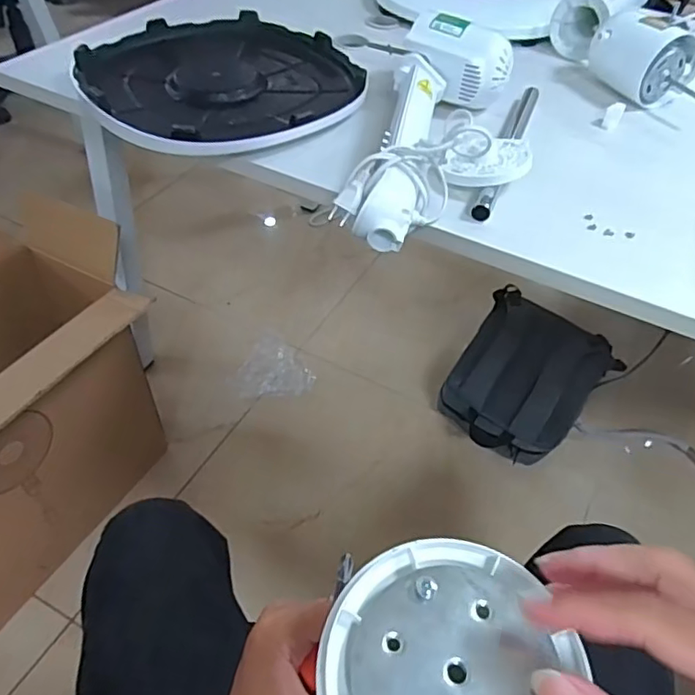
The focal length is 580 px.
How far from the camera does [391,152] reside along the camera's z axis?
2.167 ft

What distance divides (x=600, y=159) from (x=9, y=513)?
1.110m

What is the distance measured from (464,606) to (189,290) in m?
1.692

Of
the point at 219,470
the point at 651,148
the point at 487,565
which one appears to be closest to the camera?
the point at 487,565

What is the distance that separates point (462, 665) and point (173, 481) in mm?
1199

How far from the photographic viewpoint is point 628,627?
0.199 m

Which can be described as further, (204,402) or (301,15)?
(204,402)

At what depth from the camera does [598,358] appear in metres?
1.442

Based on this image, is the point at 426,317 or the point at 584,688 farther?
the point at 426,317

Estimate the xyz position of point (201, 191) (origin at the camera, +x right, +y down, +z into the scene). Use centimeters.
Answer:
(-50.4, -53.9, 204.3)

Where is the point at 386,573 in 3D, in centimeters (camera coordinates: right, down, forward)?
(1.7, 9.8, 25.0)

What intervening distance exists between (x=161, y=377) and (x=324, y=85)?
0.928 m

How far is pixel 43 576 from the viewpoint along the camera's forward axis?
114.1 cm

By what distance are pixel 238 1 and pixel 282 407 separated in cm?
89.8

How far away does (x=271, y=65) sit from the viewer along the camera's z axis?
95.5 centimetres

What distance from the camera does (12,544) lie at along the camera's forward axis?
1.053 meters

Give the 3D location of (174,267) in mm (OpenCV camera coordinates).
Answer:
(-543, -251, 1850)

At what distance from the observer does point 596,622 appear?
20.4 centimetres

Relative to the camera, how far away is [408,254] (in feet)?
6.170

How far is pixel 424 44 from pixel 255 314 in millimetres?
1066

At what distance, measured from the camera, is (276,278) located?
75.19 inches

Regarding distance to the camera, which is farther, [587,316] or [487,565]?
[587,316]

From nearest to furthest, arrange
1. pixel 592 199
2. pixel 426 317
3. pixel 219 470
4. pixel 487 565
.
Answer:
pixel 487 565 < pixel 592 199 < pixel 219 470 < pixel 426 317
